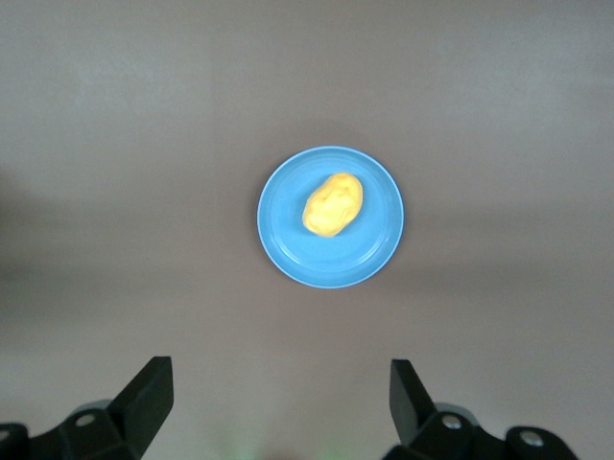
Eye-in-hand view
Prompt: In this picture, how far from the camera is the plate near (288,243) (cm)? No need to be exact.
Response: It's roughly 54 centimetres from the lens.

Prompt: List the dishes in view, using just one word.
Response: Plate

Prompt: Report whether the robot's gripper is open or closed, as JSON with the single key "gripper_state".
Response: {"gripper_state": "open"}

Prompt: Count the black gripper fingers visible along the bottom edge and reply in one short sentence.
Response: There are two black gripper fingers.

